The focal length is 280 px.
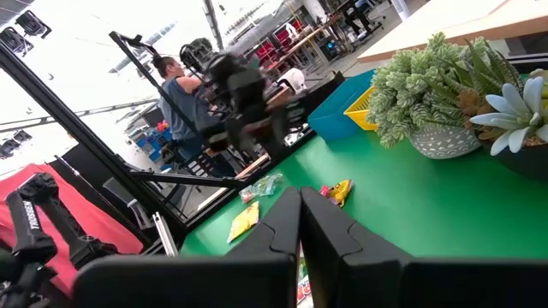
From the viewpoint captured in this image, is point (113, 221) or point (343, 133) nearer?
point (343, 133)

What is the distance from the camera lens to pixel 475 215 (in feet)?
0.870

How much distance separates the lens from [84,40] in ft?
11.423

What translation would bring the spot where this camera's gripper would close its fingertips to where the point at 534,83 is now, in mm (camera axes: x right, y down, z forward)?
(175, -71, 89)

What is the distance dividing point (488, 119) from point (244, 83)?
0.327 m

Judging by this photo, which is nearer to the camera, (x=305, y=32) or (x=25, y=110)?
(x=25, y=110)

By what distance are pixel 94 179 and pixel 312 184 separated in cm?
345.6

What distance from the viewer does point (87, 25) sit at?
346.8 cm

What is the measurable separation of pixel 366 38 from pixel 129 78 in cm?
348.7

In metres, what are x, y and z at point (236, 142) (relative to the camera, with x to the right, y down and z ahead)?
(-0.064, -0.023, 0.465)

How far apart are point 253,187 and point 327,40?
162.80 inches

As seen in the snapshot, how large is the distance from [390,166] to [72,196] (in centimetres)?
327.4

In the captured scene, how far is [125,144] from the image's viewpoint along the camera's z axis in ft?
12.412

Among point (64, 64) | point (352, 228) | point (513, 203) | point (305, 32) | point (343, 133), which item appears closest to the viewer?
point (352, 228)

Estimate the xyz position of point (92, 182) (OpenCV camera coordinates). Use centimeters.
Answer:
(-213.2, 30.7, 322.4)

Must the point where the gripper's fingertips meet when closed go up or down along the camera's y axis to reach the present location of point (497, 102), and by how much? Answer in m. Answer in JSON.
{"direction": "up", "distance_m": 0.062}

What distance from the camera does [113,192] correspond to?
322.1 cm

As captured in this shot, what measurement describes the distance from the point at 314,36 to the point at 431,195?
441.6 cm

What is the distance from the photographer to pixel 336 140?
634 mm

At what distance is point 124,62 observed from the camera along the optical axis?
370.6 centimetres

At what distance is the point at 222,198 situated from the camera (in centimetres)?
79.4

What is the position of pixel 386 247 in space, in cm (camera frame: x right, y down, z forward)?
(2.4, 2.0, 6.1)

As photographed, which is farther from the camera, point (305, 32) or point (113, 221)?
point (305, 32)

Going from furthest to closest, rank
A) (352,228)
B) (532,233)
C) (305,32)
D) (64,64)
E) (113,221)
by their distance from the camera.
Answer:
(305,32) > (64,64) > (113,221) > (532,233) > (352,228)

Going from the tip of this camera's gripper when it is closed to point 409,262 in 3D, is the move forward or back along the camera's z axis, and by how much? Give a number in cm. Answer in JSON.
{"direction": "back", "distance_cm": 7.3}

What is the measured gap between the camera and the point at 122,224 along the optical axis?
10.643ft

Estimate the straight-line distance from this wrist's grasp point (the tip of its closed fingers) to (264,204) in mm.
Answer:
503
